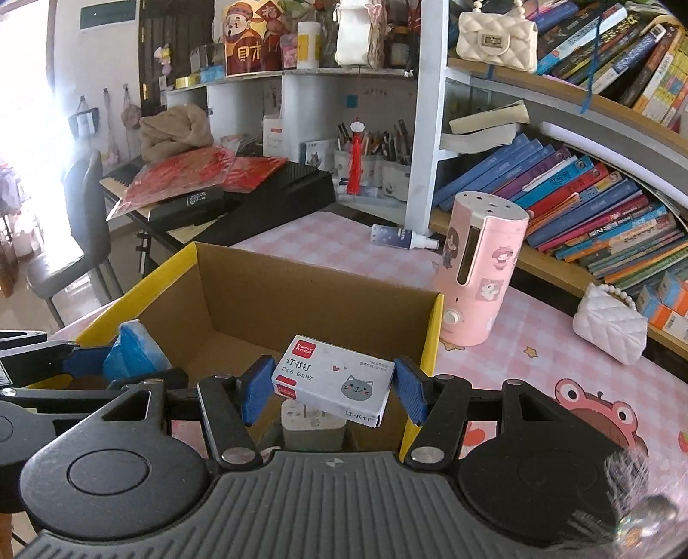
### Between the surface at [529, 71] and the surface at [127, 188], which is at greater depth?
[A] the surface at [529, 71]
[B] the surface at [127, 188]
B

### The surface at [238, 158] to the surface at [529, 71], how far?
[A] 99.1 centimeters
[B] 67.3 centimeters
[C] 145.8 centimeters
B

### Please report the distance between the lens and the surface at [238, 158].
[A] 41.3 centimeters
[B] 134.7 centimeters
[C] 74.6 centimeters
C

